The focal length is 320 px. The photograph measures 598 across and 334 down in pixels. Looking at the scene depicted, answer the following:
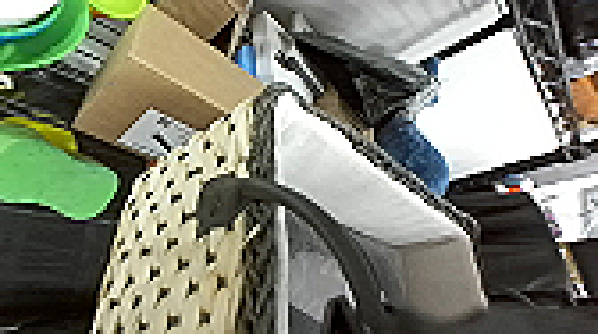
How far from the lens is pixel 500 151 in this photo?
1.252 m
